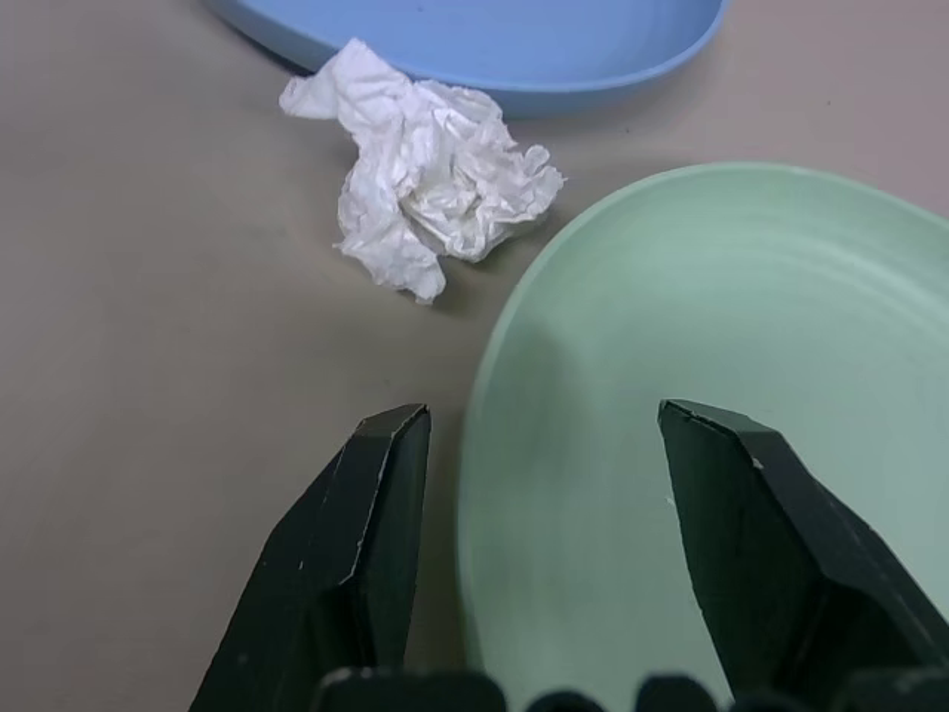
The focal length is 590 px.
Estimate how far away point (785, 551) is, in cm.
6.7
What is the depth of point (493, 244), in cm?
13.3
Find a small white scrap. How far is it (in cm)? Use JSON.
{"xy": [439, 184], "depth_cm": 12.6}
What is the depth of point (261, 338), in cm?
12.1
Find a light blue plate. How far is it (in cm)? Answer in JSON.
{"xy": [544, 55], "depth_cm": 17.1}
